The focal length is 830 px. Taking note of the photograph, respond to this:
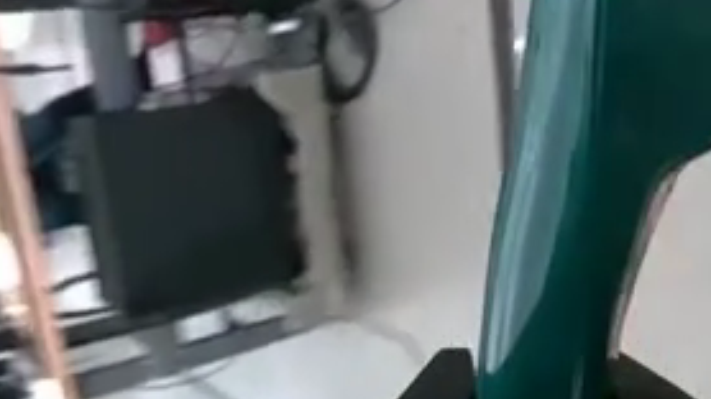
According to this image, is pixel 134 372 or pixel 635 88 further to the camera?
pixel 134 372

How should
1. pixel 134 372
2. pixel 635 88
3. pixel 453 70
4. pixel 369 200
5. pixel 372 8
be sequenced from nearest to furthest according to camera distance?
pixel 635 88, pixel 453 70, pixel 372 8, pixel 369 200, pixel 134 372

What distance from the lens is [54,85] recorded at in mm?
2502

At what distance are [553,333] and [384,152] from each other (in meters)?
2.167

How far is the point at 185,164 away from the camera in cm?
224.3

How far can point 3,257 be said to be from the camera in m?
2.426

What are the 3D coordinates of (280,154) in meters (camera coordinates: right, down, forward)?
(-0.205, -0.124, 2.370)

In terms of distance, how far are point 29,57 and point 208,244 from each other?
0.762 metres

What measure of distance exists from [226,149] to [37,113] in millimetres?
591

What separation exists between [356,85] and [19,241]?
0.993 metres

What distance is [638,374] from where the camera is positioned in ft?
0.291

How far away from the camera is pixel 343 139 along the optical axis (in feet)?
7.880

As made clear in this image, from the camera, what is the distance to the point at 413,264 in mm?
2224

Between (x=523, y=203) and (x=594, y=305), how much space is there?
0.039 ft

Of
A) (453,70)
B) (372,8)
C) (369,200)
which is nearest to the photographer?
(453,70)

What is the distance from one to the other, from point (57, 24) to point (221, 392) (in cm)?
181.2

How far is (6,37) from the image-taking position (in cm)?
249.7

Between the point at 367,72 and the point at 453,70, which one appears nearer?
the point at 453,70

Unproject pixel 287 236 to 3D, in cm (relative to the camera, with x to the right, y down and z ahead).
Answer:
(-18.7, 10.8, 240.1)

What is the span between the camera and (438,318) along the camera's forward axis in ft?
7.137

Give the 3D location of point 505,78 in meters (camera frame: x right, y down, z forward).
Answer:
(0.326, -0.261, 1.776)

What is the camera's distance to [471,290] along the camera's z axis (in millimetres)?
2018

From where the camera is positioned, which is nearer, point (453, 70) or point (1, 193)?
point (453, 70)
